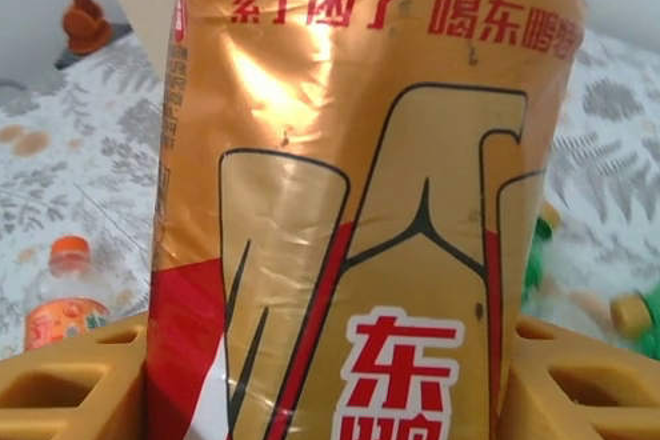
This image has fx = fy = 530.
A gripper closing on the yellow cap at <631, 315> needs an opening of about 25mm.
